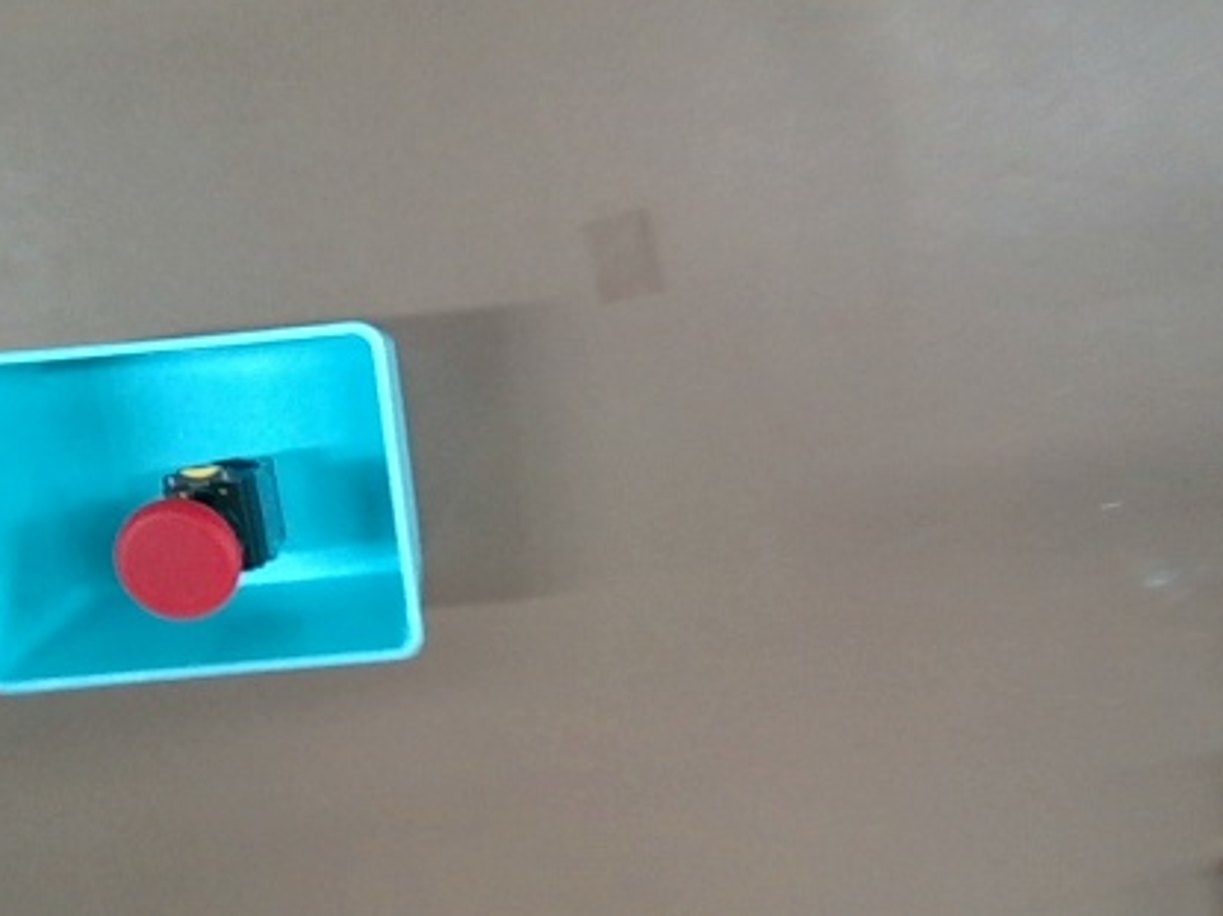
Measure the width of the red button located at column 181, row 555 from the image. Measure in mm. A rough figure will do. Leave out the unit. 38
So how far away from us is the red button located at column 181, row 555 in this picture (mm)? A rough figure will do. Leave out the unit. 357
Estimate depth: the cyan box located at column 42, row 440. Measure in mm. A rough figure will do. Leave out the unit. 405
